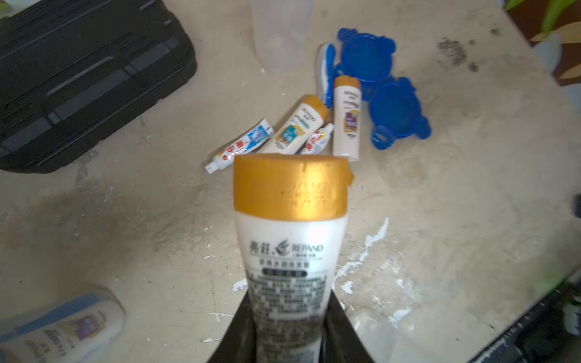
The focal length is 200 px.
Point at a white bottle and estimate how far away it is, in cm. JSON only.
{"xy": [348, 86], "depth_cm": 29.9}
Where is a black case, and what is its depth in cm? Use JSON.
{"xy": [93, 58], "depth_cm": 22.3}
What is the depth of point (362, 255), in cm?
27.9
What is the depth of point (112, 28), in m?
0.232
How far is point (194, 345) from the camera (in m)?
0.239
